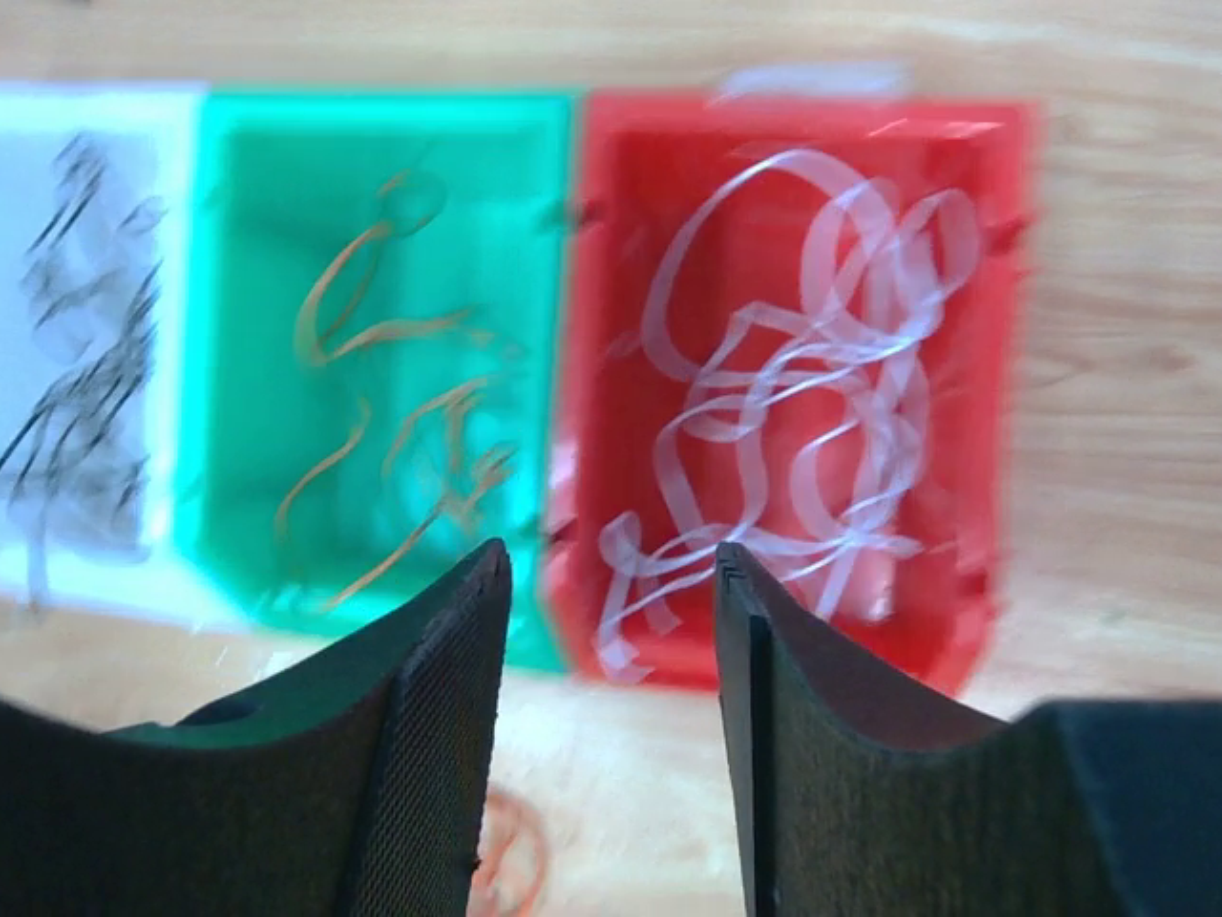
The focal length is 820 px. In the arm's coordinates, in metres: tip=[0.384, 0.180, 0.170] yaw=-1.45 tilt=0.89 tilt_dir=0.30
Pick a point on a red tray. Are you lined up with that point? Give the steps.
Red tray: pixel (669, 144)
Going straight down, the gripper lands at: (716, 509)
Error right in the image ≈ -0.005 m
Error up in the image ≈ 0.106 m
Image right, in the arm's axes = (cos(yaw), sin(yaw)) = (cos(-1.45), sin(-1.45)) = (0.121, -0.993)
Image up, in the arm's axes = (-sin(yaw), cos(yaw)) = (0.993, 0.121)
Move = error right × image right + error up × image up = -0.005 × (0.121, -0.993) + 0.106 × (0.993, 0.121) = (0.105, 0.018) m
Target = tip + move = (0.384, 0.180) + (0.105, 0.018) = (0.489, 0.198) m
Distance to move = √(0.105² + 0.018²) = 0.107 m
Lined up (within 0.02 m)? 0.107 ≥ 0.02, so no
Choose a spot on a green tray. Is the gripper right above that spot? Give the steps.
Green tray: pixel (302, 151)
Going straight down, the gripper lands at: (716, 509)
Error right in the image ≈ -0.124 m
Error up in the image ≈ 0.115 m
Image right, in the arm's axes = (cos(yaw), sin(yaw)) = (cos(-1.45), sin(-1.45)) = (0.121, -0.993)
Image up, in the arm's axes = (-sin(yaw), cos(yaw)) = (0.993, 0.121)
Move = error right × image right + error up × image up = -0.124 × (0.121, -0.993) + 0.115 × (0.993, 0.121) = (0.099, 0.137) m
Target = tip + move = (0.384, 0.180) + (0.099, 0.137) = (0.483, 0.317) m
Distance to move = √(0.099² + 0.137²) = 0.169 m
Lined up (within 0.02 m)? 0.169 ≥ 0.02, so no
